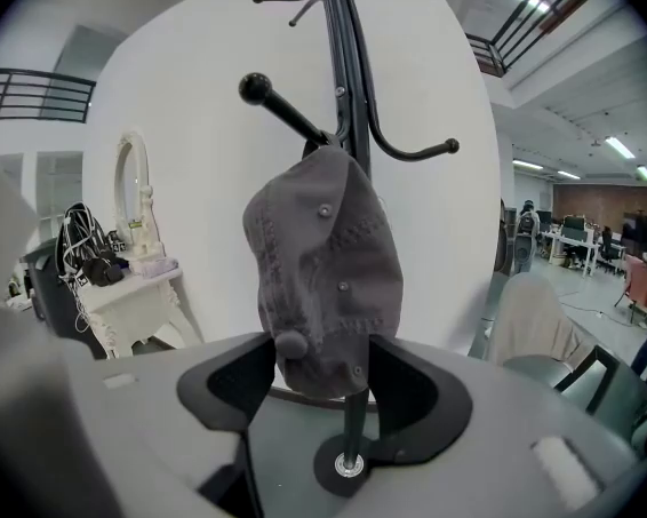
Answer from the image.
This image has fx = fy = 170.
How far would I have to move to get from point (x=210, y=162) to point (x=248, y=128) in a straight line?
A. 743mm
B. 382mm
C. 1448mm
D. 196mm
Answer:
D.
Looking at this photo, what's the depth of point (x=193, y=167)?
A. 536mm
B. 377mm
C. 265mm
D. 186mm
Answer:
A.
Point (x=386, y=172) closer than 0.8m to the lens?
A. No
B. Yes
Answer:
B.
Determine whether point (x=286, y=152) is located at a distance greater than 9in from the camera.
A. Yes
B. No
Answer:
A.
